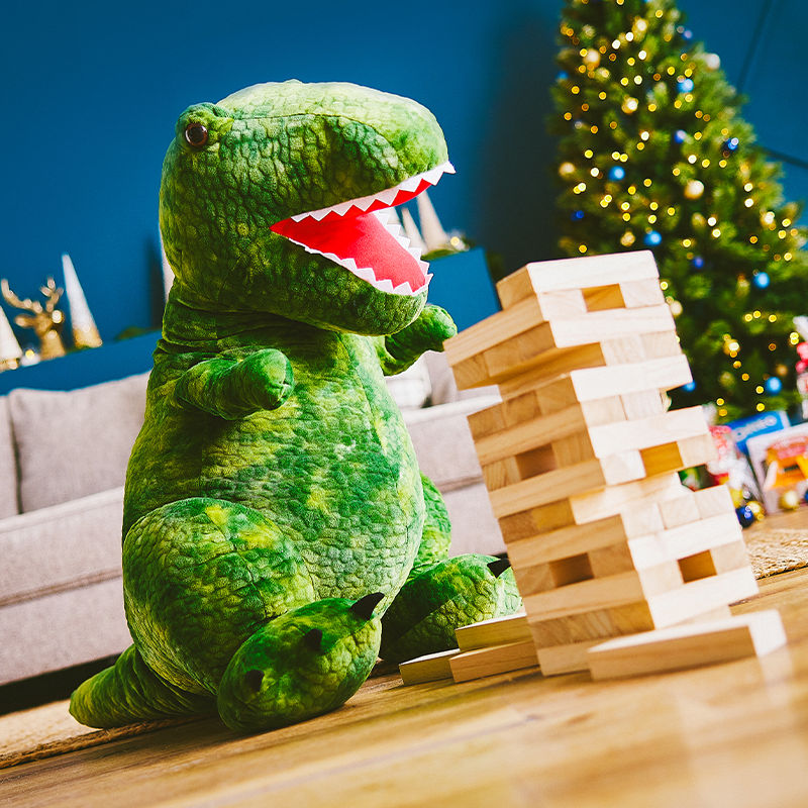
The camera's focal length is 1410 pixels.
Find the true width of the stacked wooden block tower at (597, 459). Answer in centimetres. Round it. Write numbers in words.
Twenty-three centimetres
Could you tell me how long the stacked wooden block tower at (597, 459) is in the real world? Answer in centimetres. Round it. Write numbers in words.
Thirty-nine centimetres
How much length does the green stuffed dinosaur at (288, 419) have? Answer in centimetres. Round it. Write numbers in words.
Seventy-nine centimetres
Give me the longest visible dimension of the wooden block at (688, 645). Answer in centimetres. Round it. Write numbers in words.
Eighteen centimetres
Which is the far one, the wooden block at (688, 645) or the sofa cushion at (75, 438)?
The sofa cushion
